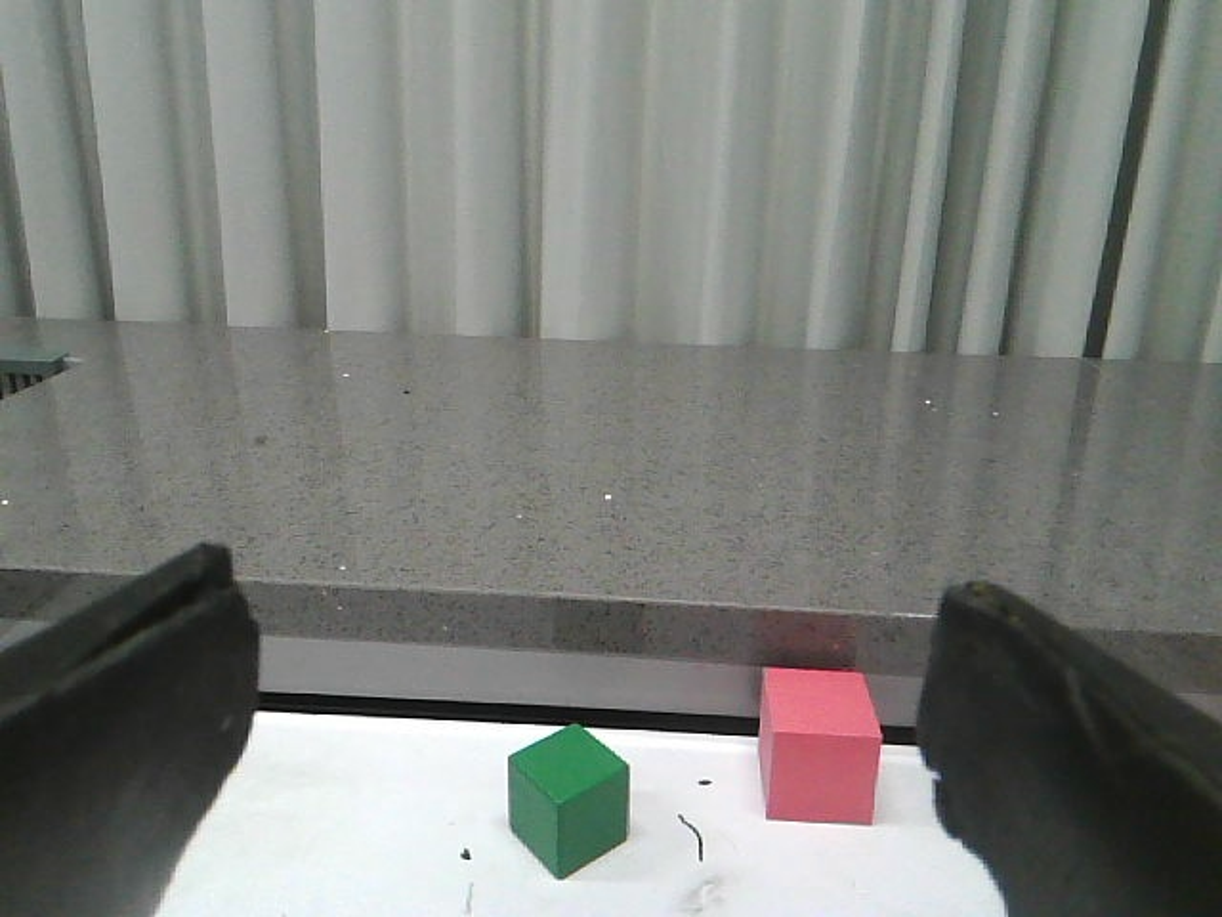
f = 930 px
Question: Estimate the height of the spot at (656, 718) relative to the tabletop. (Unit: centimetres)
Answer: ~0 cm

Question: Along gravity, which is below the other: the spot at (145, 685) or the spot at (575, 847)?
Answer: the spot at (575, 847)

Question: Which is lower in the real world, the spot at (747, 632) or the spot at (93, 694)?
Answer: the spot at (747, 632)

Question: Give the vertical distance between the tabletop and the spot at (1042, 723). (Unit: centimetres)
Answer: ~34 cm

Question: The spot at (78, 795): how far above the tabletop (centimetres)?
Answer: ~34 cm

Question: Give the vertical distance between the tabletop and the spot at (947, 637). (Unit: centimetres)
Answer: ~34 cm

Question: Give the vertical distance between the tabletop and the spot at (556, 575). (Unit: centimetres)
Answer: ~9 cm

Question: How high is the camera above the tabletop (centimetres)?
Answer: ~40 cm

